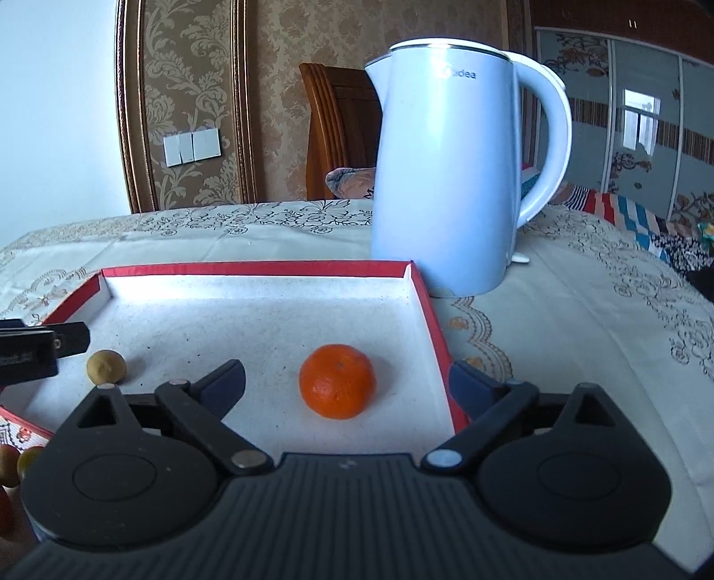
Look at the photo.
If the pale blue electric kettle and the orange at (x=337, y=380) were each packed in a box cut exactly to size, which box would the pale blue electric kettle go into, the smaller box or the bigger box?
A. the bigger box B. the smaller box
A. the bigger box
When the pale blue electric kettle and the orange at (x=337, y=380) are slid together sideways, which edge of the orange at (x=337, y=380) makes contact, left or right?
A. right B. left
A. right
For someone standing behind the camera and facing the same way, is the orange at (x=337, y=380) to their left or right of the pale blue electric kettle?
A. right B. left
B. left
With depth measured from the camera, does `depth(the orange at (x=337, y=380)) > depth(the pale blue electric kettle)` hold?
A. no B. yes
A. no
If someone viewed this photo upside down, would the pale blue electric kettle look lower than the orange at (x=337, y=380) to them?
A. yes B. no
A. yes
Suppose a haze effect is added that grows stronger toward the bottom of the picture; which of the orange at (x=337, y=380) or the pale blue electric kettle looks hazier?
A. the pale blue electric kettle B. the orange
B. the orange
